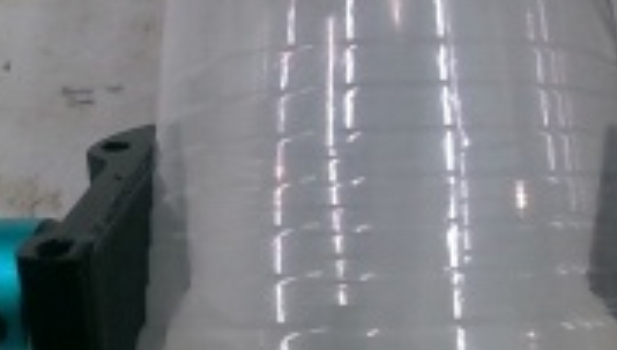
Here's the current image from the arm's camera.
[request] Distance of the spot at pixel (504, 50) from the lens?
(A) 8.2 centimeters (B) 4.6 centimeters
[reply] (A) 8.2 centimeters
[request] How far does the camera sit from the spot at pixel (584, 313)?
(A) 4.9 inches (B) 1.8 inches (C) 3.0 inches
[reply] (C) 3.0 inches
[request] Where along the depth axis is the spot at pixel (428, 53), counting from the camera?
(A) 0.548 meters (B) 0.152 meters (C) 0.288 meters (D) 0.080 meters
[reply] (D) 0.080 meters
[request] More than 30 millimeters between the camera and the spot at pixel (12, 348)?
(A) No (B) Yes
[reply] (B) Yes
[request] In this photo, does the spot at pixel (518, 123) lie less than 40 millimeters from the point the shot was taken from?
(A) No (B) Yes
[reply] (A) No
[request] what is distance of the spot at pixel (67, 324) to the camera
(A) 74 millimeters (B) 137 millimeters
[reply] (A) 74 millimeters
